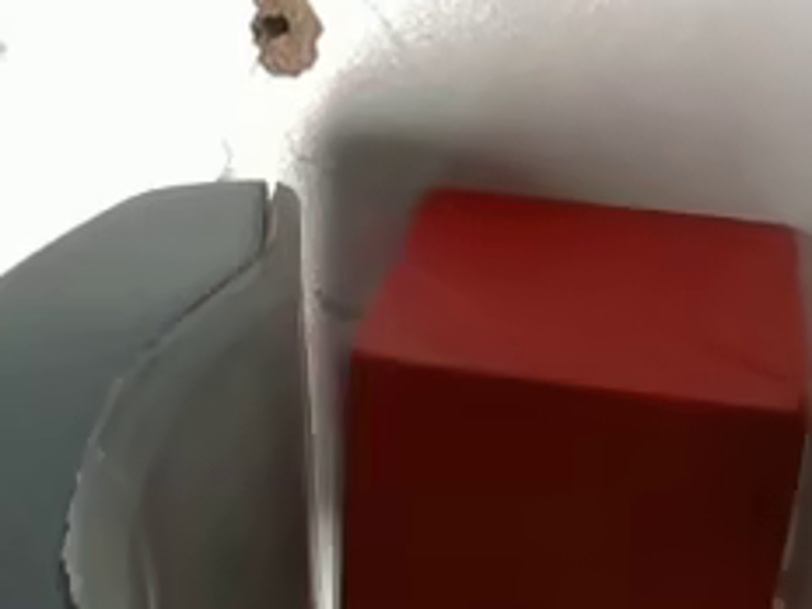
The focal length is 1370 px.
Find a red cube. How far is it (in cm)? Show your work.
Position in the image: (579, 376)
Edges: (349, 445), (795, 491)
Apparent size = sqrt((795 - 349)**2 + (491 - 445)**2) = 448 px
Actual size ~ 3.7 cm
Distance from the camera = focal length * actual size / apparent size = 1370 * 3.7 / 448 = 11.3 cm
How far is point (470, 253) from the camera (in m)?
0.136
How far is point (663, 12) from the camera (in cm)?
13.7
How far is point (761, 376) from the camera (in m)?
0.113
